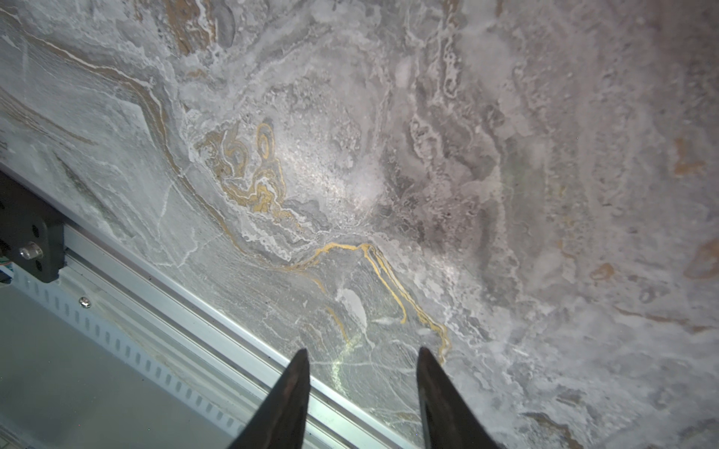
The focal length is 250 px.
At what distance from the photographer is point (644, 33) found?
0.270 ft

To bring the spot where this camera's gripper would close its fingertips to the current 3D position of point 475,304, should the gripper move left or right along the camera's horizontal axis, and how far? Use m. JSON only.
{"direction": "right", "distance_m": 0.060}

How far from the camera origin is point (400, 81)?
10.4 cm

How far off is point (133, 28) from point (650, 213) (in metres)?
0.243

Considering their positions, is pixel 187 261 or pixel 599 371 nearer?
pixel 599 371

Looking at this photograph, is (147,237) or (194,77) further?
(147,237)

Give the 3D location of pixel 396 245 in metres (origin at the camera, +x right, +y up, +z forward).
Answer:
(0.018, -0.013, 0.130)

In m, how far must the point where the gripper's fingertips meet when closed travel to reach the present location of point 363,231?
0.058

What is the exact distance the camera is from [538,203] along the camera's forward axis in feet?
0.352

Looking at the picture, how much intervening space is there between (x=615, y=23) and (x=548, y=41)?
19 mm

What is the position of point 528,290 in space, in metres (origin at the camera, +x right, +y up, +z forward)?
(0.080, -0.032, 0.122)

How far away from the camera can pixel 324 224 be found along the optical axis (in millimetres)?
136

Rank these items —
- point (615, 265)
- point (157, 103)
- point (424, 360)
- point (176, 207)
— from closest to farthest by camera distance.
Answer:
1. point (424, 360)
2. point (615, 265)
3. point (157, 103)
4. point (176, 207)

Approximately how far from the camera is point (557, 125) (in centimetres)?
9.6

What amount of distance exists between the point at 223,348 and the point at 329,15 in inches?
8.59

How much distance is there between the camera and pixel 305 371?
85 millimetres

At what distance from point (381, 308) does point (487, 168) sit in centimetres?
8.9

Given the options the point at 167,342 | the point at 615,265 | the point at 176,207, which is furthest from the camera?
the point at 167,342

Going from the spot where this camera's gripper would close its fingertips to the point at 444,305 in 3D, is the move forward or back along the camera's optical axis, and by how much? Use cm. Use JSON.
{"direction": "forward", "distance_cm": 4.1}

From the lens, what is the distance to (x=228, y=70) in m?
0.120

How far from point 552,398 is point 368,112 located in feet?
0.568

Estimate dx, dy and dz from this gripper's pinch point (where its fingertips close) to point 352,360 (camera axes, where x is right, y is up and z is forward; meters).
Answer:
(-0.005, -0.037, 0.072)

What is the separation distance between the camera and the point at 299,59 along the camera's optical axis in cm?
11.0

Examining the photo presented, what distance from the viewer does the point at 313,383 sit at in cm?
18.4

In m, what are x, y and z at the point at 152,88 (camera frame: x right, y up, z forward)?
(-0.110, 0.064, 0.133)

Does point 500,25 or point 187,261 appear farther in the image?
point 187,261

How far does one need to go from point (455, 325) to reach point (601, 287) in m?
0.067
